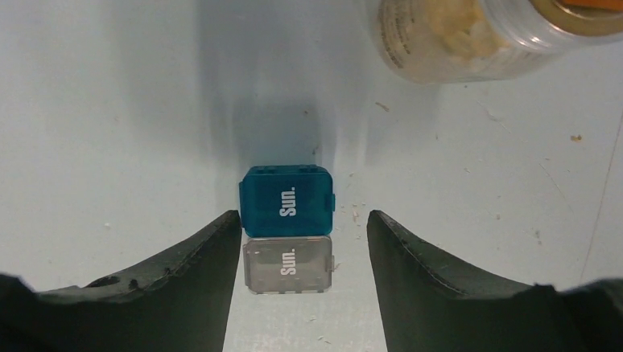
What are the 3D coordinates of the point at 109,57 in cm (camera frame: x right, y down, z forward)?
(-9.1, -5.3, 15.3)

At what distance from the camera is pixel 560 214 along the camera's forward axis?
0.182m

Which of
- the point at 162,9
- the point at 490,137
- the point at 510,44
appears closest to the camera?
the point at 510,44

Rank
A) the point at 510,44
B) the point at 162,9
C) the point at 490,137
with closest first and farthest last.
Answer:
the point at 510,44 < the point at 162,9 < the point at 490,137

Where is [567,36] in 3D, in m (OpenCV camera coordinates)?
(0.053, -0.029, 0.073)

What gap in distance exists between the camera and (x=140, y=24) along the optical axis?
151mm

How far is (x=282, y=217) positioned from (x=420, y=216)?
0.244 ft

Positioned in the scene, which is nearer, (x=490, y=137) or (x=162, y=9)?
(x=162, y=9)

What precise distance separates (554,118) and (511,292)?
5.69 inches

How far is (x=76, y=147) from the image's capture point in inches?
6.33

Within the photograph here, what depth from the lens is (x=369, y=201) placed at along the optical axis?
17.5cm

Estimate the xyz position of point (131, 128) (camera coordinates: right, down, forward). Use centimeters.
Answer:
(-8.5, -2.2, 16.0)

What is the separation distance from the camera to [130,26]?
15.1 centimetres

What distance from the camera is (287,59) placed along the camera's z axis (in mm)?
158

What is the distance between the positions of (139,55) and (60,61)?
0.036 meters

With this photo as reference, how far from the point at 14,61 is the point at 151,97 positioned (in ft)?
0.201

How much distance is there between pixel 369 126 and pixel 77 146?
0.456 ft

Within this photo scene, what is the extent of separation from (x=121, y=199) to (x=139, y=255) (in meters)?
0.030

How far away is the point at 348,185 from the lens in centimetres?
17.2

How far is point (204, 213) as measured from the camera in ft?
0.562

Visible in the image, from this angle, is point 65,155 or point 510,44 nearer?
point 510,44

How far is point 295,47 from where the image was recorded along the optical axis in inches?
6.18
